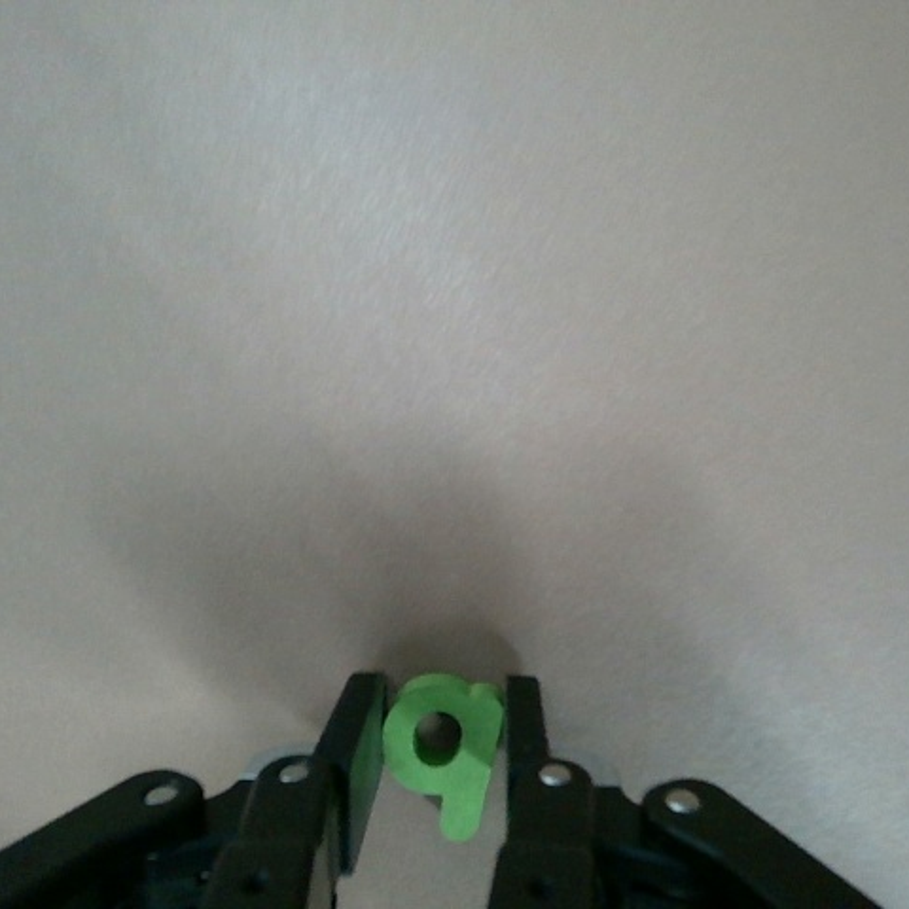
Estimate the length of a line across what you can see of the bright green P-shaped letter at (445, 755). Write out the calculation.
Actual span ≈ 2.2 cm
Endpoints: (384, 741), (491, 766)
Span in the image = √((491 − 384)² + (766 − 741)²) = 110 px
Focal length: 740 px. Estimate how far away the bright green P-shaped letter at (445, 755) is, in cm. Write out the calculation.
Depth = focal length × actual span / span in the image = 740 × 2.2 / 110 = 14.8 cm
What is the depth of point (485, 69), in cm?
14.8
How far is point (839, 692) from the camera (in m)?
0.159
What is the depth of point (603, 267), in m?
0.152
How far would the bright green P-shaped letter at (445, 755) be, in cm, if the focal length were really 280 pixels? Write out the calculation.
Depth = focal length × actual span / span in the image = 280 × 2.2 / 110 = 5.6 cm
